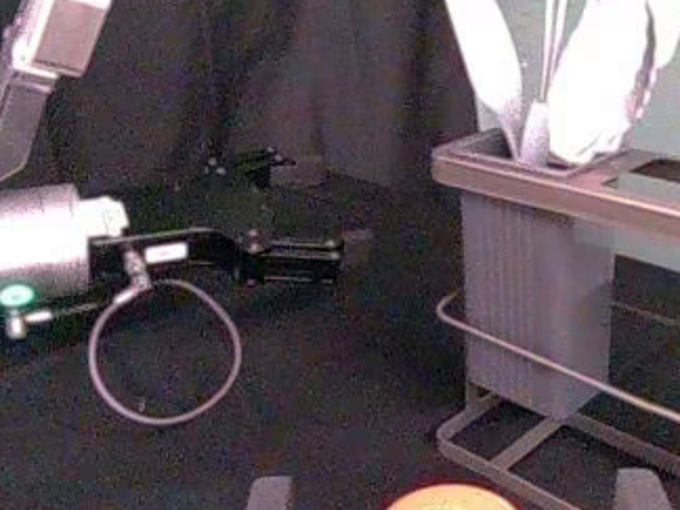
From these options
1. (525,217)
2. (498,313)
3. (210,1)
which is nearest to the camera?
(525,217)

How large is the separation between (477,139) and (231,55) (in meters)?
0.602

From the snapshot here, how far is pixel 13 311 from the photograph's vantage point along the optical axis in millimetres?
431

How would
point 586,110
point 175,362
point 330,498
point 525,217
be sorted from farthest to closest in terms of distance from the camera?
point 175,362
point 330,498
point 525,217
point 586,110

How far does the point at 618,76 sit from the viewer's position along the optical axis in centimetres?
29.9

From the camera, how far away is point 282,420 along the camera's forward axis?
46.9cm

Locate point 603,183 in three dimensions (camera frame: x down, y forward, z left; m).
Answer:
(-0.028, 0.318, -0.104)

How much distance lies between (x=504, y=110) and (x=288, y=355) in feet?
0.746

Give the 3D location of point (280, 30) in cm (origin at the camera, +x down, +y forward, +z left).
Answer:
(-26.2, 95.2, 6.9)

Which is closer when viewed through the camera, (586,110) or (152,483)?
(586,110)

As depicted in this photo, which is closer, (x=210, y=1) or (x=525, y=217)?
(x=525, y=217)

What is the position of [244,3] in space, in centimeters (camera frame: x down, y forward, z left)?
(-28.2, 91.3, 10.6)

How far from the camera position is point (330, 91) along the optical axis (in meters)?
1.002

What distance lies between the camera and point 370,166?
3.423ft

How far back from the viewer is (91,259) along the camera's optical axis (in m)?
0.427

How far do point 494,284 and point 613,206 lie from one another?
0.087 meters

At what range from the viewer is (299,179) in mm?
509

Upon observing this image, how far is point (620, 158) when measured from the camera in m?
0.340

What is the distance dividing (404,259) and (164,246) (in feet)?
0.806

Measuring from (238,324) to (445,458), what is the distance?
195 mm

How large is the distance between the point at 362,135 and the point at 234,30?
209mm

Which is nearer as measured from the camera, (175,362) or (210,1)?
(175,362)

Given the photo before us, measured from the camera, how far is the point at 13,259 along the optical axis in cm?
40.5
